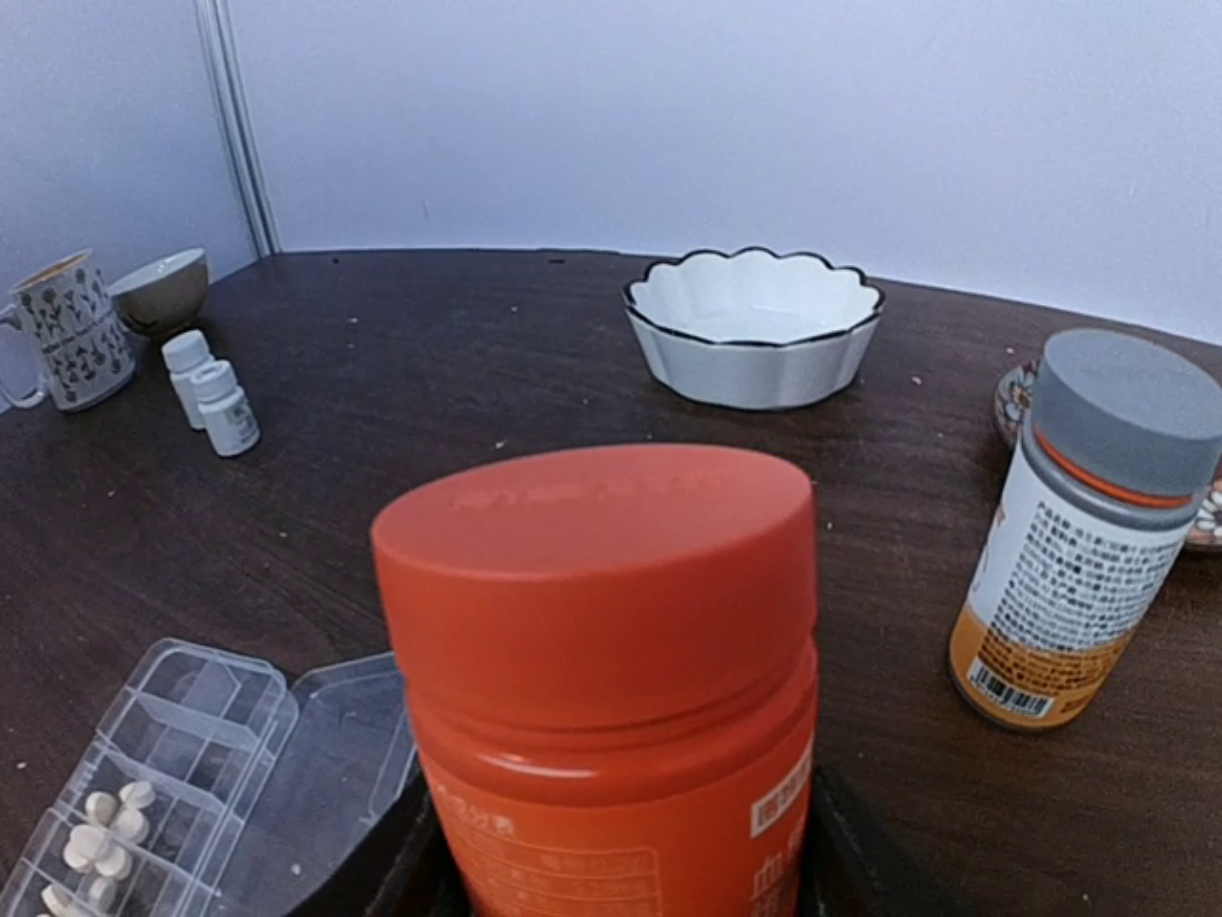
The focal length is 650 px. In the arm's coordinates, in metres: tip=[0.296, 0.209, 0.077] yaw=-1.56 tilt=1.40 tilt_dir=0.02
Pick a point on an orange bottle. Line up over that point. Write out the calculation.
Orange bottle: pixel (600, 610)
Spot straight below the gripper: (630, 800)
Error right in the picture ≈ 0.003 m
Error up in the picture ≈ -0.011 m (measured in the arm's xy plane; from this camera angle, the point appears above the landing spot)
Picture right, in the arm's axes = (cos(yaw), sin(yaw)) = (cos(-1.56), sin(-1.56)) = (0.011, -1.000)
Picture up, in the arm's axes = (-sin(yaw), cos(yaw)) = (1.000, 0.011)
Move = error right × picture right + error up × picture up = 0.003 × (0.011, -1.000) + (-0.011) × (1.000, 0.011) = (-0.011, -0.003) m
New position = tip + move = (0.296, 0.209) + (-0.011, -0.003) = (0.285, 0.206) m
Length of the move = √((-0.011)² + (-0.003)²) = 0.011 m
Already lined up (within 0.02 m)? 0.011 < 0.02, so yes
